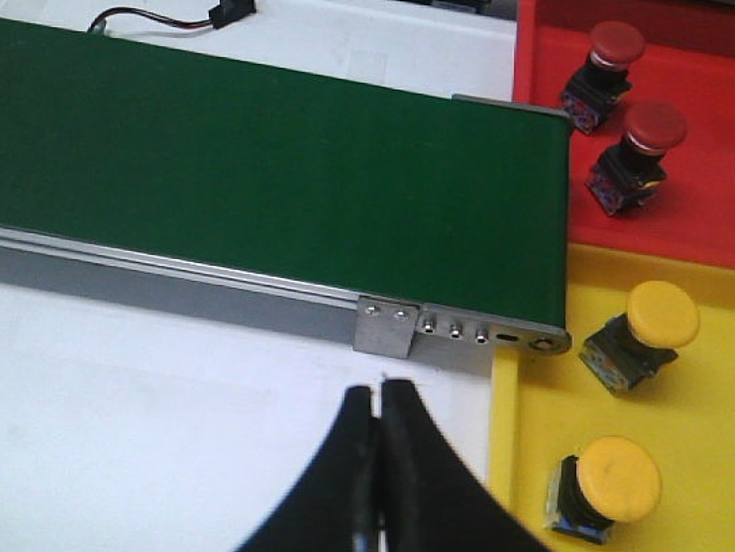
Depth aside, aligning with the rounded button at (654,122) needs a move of 168 millimeters right and 0 millimeters up.
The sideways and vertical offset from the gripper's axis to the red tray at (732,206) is 251 millimeters right and 67 millimeters down.
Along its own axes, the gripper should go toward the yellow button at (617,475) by 105 millimeters right and 129 millimeters down.
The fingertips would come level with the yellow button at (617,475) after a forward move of 152 millimeters.
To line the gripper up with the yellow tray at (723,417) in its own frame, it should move 203 millimeters right and 161 millimeters down.
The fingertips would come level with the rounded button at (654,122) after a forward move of 322 millimeters.
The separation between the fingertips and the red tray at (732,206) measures 450 millimeters.
